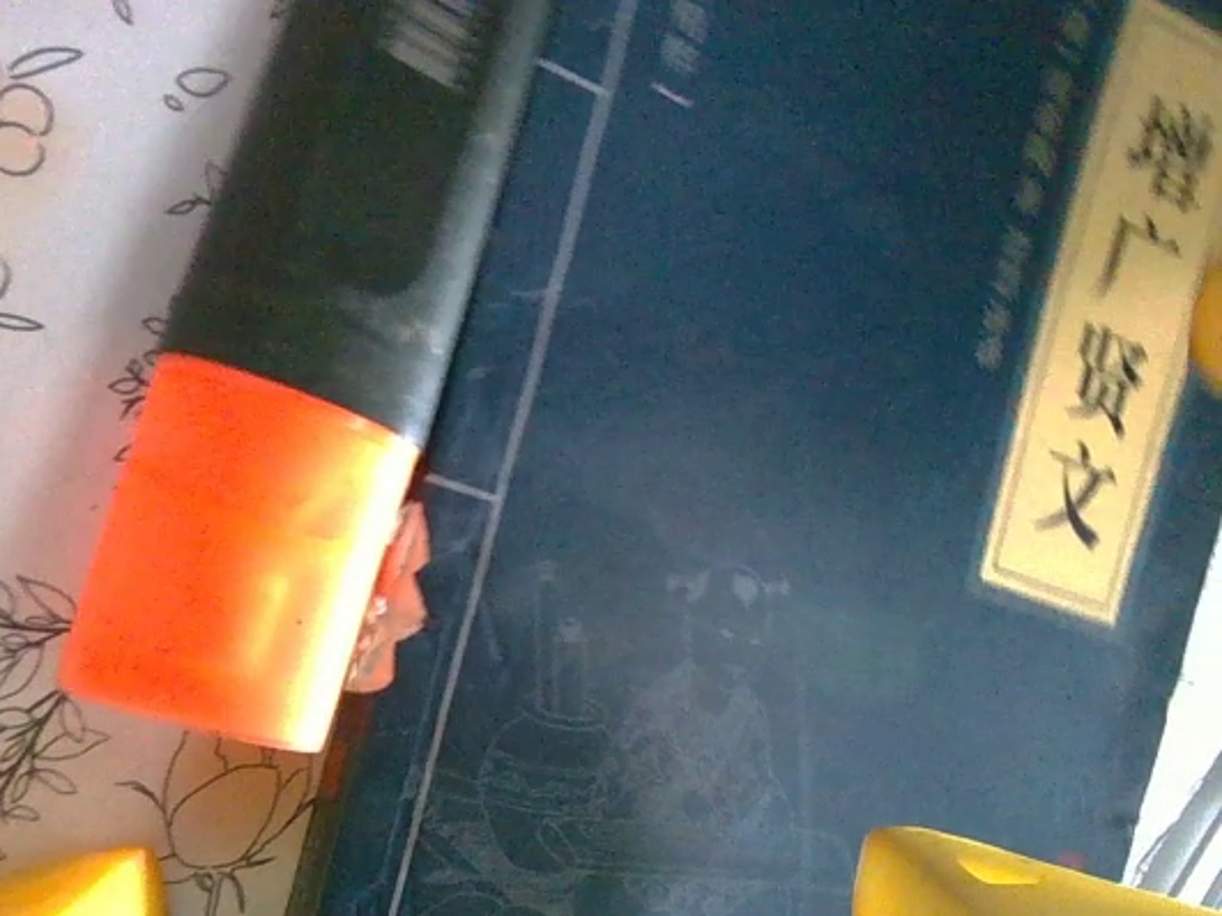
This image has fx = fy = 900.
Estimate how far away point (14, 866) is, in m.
0.09
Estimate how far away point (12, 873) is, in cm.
8.7
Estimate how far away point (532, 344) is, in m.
0.10
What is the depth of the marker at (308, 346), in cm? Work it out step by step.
Actual span ≈ 2.6 cm
Edge pixels: (175, 304), (440, 388)
Apparent span = √((440 - 175)² + (388 - 304)²) = 278 px
Depth = focal length × actual span / apparent span = 900 × 2.6 / 278 = 8.4 cm
